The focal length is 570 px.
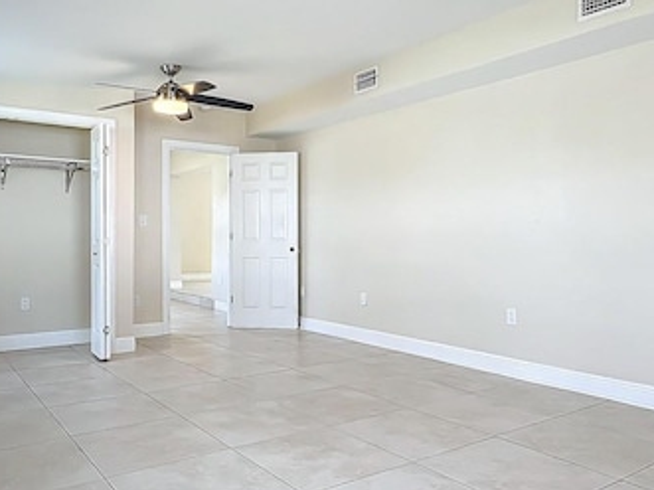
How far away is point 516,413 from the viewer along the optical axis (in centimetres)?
351

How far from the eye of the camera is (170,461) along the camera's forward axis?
2893mm

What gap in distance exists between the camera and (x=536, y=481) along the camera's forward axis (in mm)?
2535

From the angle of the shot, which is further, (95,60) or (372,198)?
(372,198)

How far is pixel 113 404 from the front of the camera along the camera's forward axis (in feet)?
12.9

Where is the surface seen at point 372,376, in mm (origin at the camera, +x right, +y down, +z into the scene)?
(379, 1042, 4566)

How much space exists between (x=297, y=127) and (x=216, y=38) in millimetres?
2310

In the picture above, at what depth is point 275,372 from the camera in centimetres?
476

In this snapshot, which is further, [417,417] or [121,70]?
[121,70]

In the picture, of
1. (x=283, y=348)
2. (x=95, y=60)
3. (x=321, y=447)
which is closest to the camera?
(x=321, y=447)

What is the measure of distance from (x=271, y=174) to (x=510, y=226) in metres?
3.34

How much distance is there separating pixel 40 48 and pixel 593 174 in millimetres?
4205

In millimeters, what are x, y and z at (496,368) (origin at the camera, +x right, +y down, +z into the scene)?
(1382, 991, 4538)

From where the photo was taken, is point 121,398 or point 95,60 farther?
point 95,60

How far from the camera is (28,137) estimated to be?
19.9 ft

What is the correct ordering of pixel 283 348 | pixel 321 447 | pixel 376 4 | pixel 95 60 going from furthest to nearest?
pixel 283 348
pixel 95 60
pixel 376 4
pixel 321 447

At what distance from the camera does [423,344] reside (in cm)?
526

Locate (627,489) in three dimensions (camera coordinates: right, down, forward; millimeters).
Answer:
(1319, 1065, 2428)

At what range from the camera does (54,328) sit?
245 inches

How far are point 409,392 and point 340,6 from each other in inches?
105

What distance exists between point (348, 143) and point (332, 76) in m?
0.94

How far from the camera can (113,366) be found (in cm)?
513

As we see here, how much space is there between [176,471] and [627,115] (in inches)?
135
